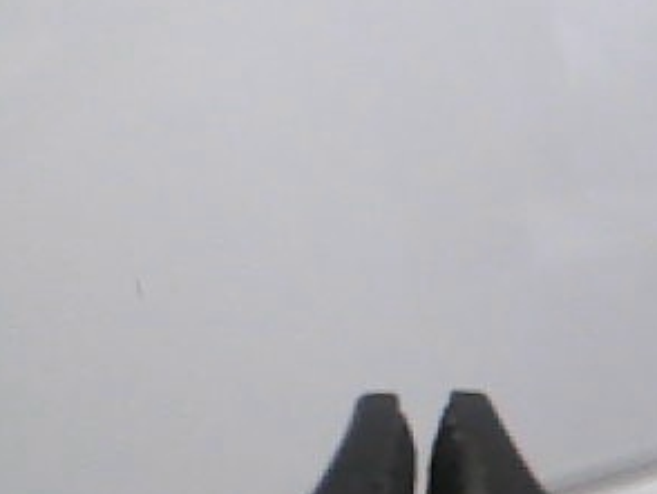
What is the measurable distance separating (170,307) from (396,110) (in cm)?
7.8

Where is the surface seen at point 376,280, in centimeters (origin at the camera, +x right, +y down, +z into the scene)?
(1.2, 0.9, 28.3)

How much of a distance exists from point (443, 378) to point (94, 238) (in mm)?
97

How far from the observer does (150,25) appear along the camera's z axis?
25.9 cm

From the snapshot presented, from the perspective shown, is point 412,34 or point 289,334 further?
point 289,334

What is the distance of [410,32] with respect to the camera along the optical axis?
25.7 cm

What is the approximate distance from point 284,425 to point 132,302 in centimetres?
5.2

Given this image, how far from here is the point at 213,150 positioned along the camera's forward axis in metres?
0.270

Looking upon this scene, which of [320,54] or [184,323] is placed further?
[184,323]

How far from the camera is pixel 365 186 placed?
0.894ft

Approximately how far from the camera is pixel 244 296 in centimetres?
28.6

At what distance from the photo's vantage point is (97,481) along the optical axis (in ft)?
1.011

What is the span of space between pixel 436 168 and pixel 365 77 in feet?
0.096

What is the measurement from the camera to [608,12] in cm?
25.3

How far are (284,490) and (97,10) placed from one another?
13.7 cm

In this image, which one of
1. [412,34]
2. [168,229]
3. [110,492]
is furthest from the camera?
[110,492]

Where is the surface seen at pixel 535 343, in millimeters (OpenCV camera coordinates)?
(54, 25, 288)

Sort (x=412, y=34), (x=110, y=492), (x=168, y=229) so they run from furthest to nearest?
(x=110, y=492)
(x=168, y=229)
(x=412, y=34)

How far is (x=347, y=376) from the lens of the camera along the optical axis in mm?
294

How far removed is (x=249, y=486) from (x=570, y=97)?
0.136 m

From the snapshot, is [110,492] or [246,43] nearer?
[246,43]

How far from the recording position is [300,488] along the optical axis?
1.010 ft

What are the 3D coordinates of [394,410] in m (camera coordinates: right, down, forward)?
(0.006, 0.016, 0.109)
